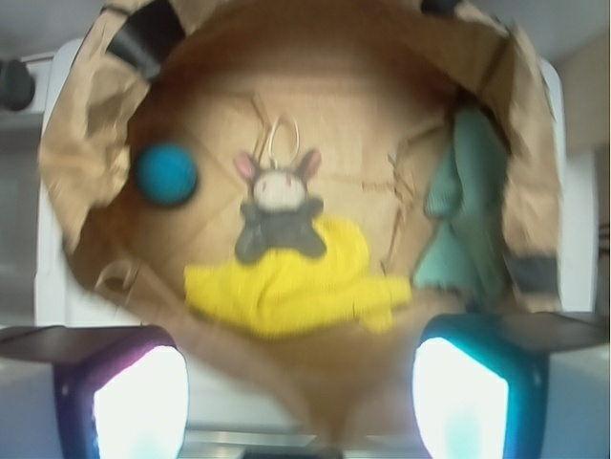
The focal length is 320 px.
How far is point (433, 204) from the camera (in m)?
0.221
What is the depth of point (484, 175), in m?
0.181
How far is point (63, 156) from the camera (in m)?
0.136
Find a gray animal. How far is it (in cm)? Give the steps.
Pixel: (281, 210)
Edges: (241, 208), (323, 205)
Size in the image = √((323 − 241)² + (208 − 205)²) = 82 px
Physical size ≈ 5.3 cm
Depth = focal length × physical size / size in the image = 320 × 5.3 / 82 = 20.7 cm
